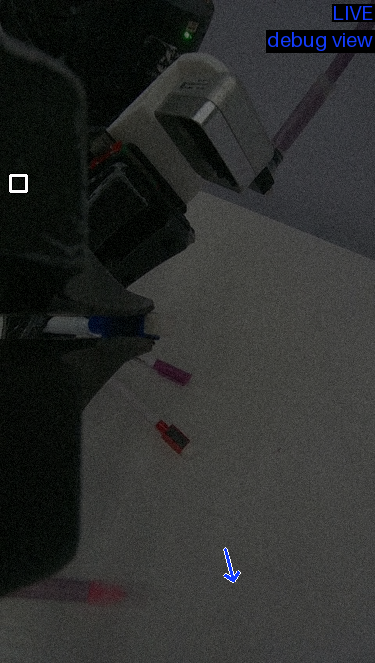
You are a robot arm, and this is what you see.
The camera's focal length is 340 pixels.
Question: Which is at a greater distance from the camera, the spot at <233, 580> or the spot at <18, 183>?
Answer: The spot at <233, 580>.

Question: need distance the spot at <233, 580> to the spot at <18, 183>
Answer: 31.6 centimetres.

